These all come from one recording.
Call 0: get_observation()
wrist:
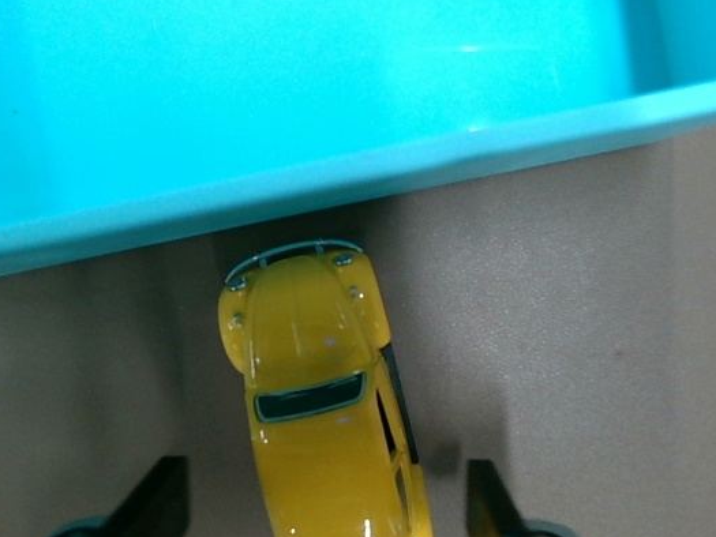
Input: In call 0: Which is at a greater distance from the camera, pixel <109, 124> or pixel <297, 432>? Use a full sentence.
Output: Comparing how far pixel <109, 124> and pixel <297, 432> are from the camera, the farther is pixel <109, 124>.
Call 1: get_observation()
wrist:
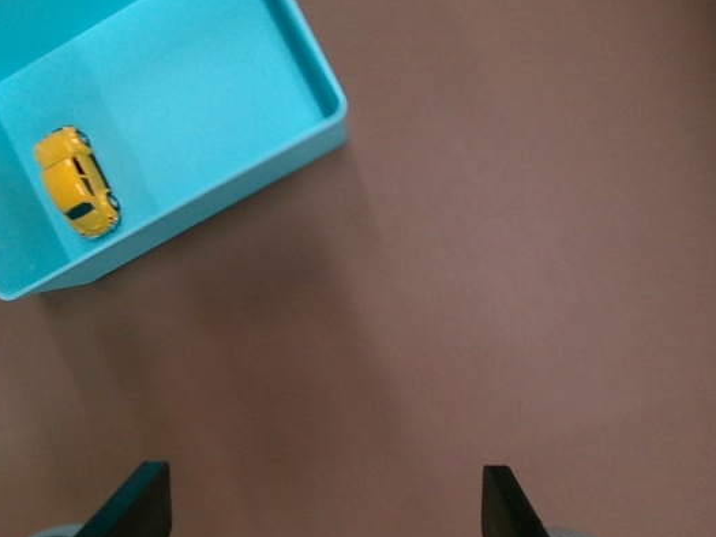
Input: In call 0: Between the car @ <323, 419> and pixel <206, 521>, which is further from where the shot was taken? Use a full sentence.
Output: In terms of distance to the camera, between pixel <206, 521> and the car @ <323, 419> the larger belongs to pixel <206, 521>.
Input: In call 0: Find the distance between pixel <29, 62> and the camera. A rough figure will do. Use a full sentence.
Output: In camera coordinates, pixel <29, 62> has a depth of 165 millimetres.
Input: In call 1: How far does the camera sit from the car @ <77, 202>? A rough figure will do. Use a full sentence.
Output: Seen from the camera, the car @ <77, 202> lies at a depth of 485 millimetres.
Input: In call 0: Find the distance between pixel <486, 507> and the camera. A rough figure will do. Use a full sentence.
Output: From the look of it, pixel <486, 507> is 127 millimetres from the camera.
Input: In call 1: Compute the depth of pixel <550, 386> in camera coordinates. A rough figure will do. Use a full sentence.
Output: Pixel <550, 386> sits 482 millimetres from the camera.
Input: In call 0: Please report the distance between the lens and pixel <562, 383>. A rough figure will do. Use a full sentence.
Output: The camera is separated from pixel <562, 383> by 166 millimetres.
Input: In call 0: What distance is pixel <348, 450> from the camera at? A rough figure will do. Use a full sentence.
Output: The scene depth at pixel <348, 450> is 132 millimetres.
